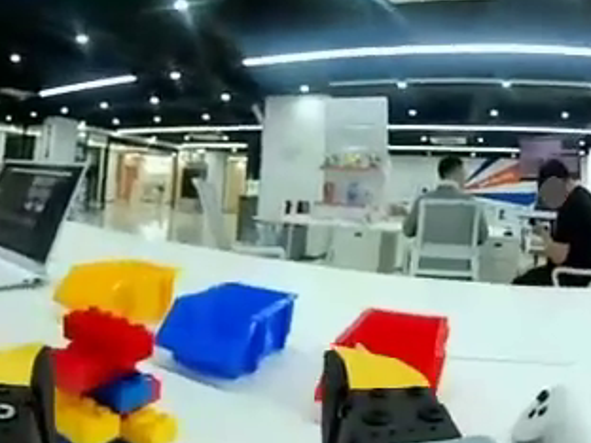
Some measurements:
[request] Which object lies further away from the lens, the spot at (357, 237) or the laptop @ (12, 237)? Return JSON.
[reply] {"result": "spot at (357, 237)"}
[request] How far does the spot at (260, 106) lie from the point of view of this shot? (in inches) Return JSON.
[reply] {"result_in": 213.2}
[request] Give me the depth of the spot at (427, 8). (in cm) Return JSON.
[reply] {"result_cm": 308.4}
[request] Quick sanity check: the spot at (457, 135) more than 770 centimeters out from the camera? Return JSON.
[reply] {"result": false}
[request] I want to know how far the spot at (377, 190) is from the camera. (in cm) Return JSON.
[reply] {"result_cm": 412.8}
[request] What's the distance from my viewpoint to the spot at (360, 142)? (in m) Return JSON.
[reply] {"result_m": 4.278}
